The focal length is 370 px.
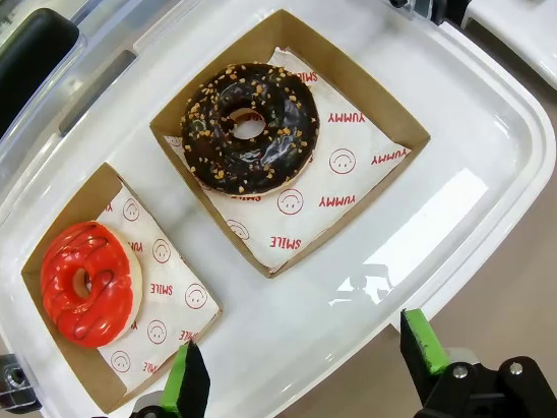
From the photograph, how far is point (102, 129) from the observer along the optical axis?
0.285m

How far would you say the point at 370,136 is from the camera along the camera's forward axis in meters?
0.240

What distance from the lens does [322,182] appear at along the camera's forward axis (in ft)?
0.795

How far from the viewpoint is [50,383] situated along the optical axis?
0.809ft

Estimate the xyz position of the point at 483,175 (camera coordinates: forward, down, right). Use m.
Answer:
(0.223, -0.023, 0.139)

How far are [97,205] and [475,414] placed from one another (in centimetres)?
27.5

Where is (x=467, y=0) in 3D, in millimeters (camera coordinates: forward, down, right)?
(195, -138, 127)

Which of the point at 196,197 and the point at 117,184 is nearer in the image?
the point at 196,197

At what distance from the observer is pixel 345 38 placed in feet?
0.823

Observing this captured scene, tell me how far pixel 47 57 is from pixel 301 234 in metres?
0.190

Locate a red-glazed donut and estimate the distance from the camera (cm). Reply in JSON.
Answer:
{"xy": [88, 283], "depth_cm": 24.9}

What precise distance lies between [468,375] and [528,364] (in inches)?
0.79

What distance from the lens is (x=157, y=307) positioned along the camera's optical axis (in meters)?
0.248

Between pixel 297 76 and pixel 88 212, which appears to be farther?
pixel 88 212

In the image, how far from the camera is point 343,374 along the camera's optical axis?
231mm

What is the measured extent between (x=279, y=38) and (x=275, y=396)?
0.810 ft

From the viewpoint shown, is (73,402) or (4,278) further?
(4,278)

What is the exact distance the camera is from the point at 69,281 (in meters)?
0.241
